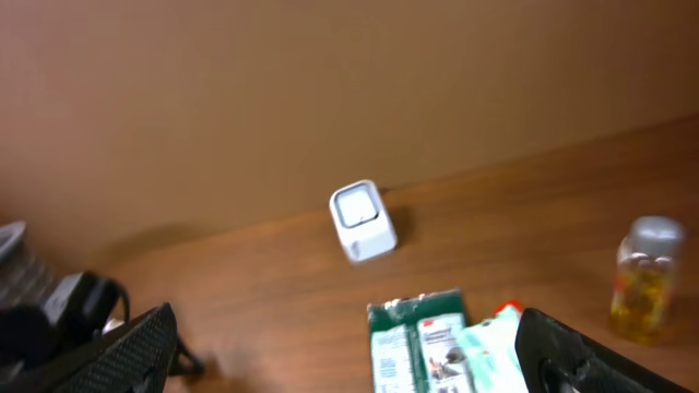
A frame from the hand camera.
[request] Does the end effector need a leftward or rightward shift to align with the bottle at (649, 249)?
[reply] right
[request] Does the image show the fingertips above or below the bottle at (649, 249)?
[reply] below
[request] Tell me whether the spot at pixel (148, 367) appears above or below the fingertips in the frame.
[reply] below
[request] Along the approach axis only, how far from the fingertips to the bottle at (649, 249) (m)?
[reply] 0.203m
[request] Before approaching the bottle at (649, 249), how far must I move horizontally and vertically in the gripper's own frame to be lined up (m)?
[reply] right by 0.277m, down by 0.107m
